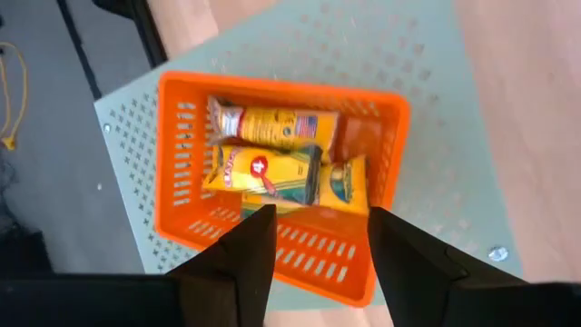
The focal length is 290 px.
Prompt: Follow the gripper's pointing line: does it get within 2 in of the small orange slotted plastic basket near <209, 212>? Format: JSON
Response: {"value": false}

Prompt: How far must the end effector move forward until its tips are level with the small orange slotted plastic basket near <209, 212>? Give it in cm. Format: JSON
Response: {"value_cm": 11.0}

